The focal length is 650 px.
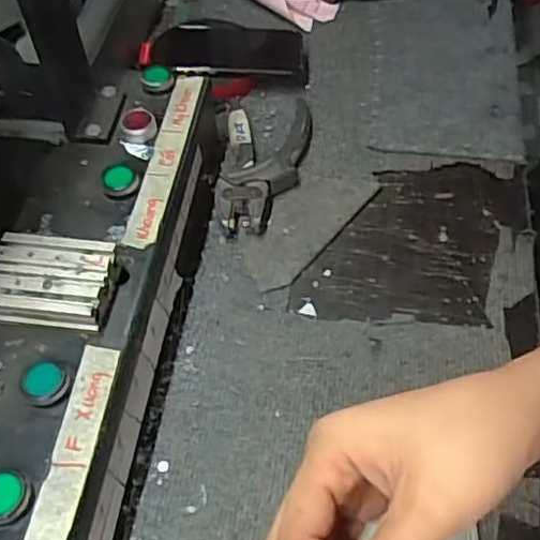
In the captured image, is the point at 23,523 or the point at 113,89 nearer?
the point at 23,523

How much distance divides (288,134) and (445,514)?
45.9 centimetres

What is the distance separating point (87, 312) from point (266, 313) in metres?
0.162

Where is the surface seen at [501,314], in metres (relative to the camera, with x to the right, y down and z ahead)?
(0.188, 0.036, 0.523)

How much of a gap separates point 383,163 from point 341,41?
18.2 cm

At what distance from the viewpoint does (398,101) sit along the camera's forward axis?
26.17 inches

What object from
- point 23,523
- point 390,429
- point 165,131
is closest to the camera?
point 390,429

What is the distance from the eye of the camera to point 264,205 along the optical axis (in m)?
0.557

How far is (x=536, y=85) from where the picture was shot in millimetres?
2052

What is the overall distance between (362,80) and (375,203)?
0.548ft

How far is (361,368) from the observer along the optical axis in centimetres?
50.2

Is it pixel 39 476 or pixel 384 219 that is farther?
pixel 384 219

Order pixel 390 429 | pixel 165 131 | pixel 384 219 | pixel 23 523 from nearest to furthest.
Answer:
pixel 390 429
pixel 23 523
pixel 165 131
pixel 384 219

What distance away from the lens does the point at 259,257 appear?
0.553 meters

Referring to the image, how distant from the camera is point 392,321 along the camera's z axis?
52.2cm

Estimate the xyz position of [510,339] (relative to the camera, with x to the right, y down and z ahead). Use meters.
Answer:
(0.192, 0.055, 0.516)

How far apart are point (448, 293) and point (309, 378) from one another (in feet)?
0.467

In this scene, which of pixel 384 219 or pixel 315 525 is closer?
pixel 315 525

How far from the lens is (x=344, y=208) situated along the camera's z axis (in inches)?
22.97

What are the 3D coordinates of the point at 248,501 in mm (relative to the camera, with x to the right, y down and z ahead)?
(-15, 158, 445)

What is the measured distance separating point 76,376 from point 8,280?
77 mm

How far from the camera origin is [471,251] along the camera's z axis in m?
0.562

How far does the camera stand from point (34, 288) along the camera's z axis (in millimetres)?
416
